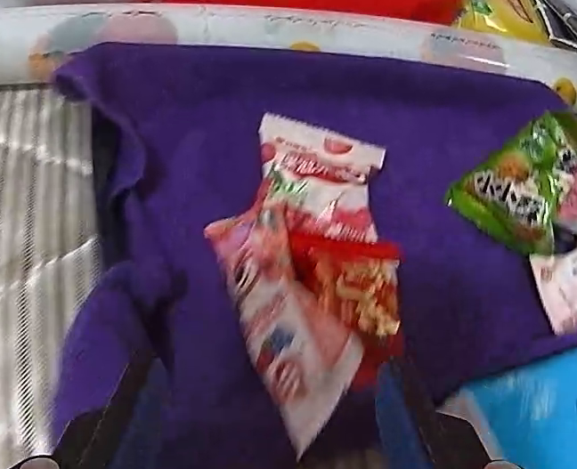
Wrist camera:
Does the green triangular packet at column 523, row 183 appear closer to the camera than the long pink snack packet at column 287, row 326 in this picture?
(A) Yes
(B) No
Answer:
B
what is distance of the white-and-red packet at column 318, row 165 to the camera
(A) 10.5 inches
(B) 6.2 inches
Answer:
A
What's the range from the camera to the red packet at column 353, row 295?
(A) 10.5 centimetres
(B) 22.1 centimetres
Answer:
B
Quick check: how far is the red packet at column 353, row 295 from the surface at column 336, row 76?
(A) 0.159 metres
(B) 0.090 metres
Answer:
A
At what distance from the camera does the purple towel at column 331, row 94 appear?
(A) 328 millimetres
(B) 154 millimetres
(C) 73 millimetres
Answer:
A
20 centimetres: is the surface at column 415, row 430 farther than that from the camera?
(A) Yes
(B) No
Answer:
B
